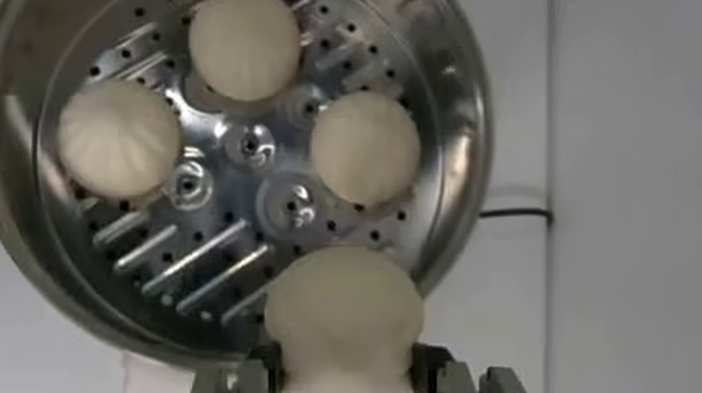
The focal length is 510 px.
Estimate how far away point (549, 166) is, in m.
0.54
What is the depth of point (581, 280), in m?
0.48
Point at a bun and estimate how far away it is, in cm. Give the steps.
Pixel: (343, 319)
Opposite edges: (265, 324), (423, 324)
Span in pixels = 423 - 265 = 158 px
Physical span: about 7.2 cm
Depth = focal length * physical span / span in pixels = 510 * 7.2 / 158 = 23.2 cm
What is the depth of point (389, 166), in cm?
32.7
